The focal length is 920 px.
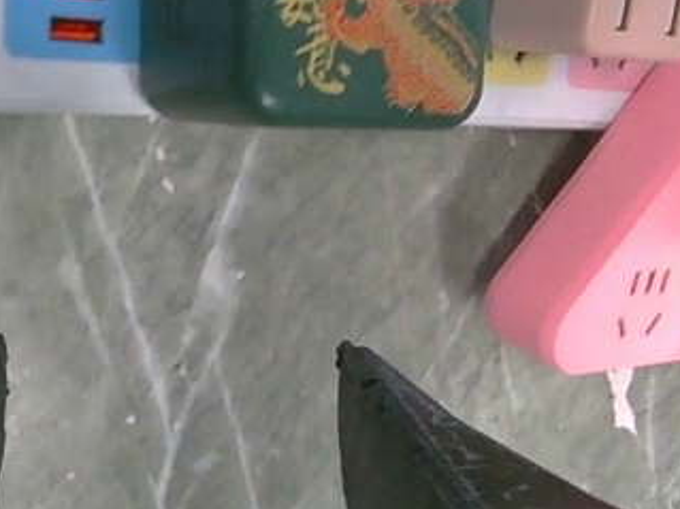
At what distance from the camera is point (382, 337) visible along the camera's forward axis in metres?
0.303

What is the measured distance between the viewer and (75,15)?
0.666 ft

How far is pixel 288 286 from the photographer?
0.280 m

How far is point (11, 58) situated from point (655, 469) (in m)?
0.303

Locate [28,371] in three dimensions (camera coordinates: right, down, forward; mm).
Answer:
(-84, 32, 240)

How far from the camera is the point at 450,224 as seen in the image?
311 millimetres

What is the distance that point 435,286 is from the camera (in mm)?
311

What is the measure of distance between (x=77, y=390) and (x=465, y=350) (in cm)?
13.6

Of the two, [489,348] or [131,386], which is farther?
[489,348]

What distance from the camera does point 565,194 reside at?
0.963 feet

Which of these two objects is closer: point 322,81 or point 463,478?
point 463,478

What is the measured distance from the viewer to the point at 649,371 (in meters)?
0.375

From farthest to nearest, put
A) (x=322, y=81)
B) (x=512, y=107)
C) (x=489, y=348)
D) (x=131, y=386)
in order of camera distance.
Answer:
1. (x=489, y=348)
2. (x=512, y=107)
3. (x=131, y=386)
4. (x=322, y=81)

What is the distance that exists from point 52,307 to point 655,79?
0.191m

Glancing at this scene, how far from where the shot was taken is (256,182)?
26.8 centimetres

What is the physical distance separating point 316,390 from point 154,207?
0.266 ft

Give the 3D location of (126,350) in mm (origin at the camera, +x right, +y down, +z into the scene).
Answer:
(-60, 27, 254)

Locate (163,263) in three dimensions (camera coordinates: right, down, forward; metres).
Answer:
(-0.050, 0.002, 0.256)

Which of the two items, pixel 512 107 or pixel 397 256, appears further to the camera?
pixel 397 256

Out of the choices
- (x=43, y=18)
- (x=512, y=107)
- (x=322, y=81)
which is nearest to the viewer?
(x=322, y=81)

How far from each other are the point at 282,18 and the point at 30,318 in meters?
0.118

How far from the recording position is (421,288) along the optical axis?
0.308 meters

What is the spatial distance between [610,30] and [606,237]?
0.225 feet
